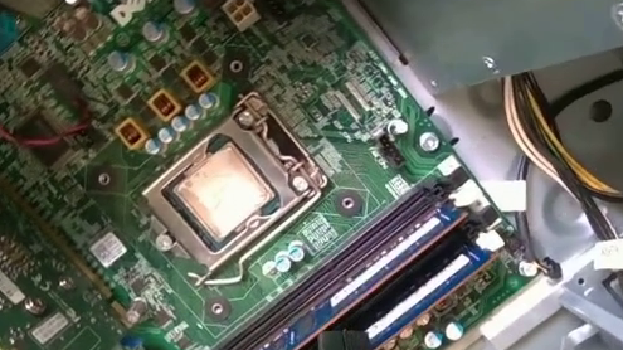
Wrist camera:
the processor socket at (247, 180), width
(in mm) Roughly is fine. Answer: 50 millimetres
will need to grip the square silver processor chip at (222, 191), how wide is it
(in mm) Roughly is fine. Answer: 32 millimetres
From end to end, how long is the processor socket at (247, 180)? (in mm) Roughly is fine. Answer: 71 millimetres
What depth would a depth sensor at the camera report for the motherboard at (191, 179)? (in mm) Roughly is fine. Answer: 210 millimetres
